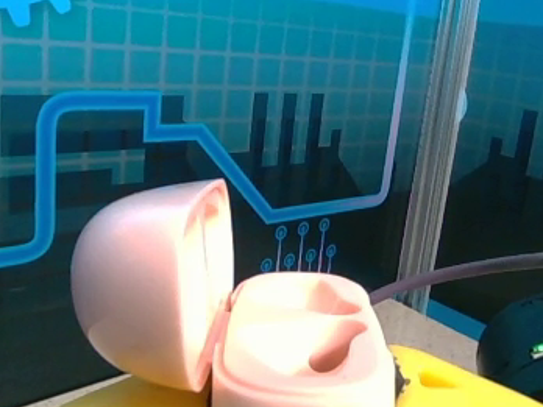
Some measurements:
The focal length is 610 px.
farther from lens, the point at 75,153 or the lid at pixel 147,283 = The point at 75,153
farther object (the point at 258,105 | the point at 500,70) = The point at 500,70
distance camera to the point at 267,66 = 663 mm
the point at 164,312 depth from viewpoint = 66 mm
